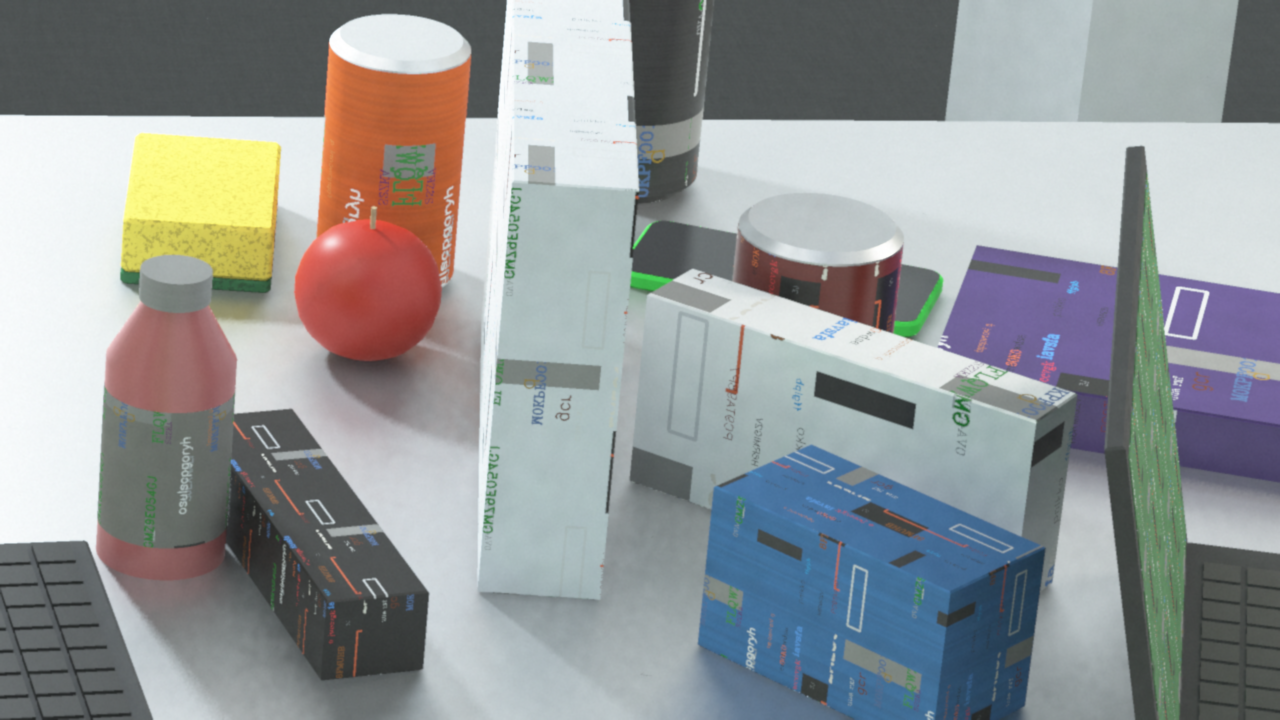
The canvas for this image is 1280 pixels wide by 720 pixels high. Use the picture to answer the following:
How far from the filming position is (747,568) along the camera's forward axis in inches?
90.03

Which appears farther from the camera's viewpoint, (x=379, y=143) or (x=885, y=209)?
(x=885, y=209)

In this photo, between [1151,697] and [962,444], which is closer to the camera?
[1151,697]

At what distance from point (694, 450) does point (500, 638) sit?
166mm

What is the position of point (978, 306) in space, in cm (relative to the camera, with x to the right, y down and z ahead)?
(15.8, -2.5, 259.5)

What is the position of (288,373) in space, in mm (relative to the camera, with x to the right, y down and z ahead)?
(-160, 6, 2528)

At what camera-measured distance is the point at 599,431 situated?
2314 mm

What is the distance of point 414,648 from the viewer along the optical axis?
2.270m

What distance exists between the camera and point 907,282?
266.4 cm

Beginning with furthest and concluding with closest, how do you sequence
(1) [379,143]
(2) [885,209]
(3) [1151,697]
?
(2) [885,209], (1) [379,143], (3) [1151,697]

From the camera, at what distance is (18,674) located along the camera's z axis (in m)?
2.210

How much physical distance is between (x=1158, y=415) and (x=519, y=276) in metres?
0.269

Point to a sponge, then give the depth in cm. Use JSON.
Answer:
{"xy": [203, 207], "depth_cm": 260.9}

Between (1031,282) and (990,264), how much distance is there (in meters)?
0.026

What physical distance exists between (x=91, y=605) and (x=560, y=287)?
0.232 m

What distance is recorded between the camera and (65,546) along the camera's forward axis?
7.588 feet

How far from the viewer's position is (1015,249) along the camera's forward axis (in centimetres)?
273.3

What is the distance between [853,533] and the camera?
2.257 m
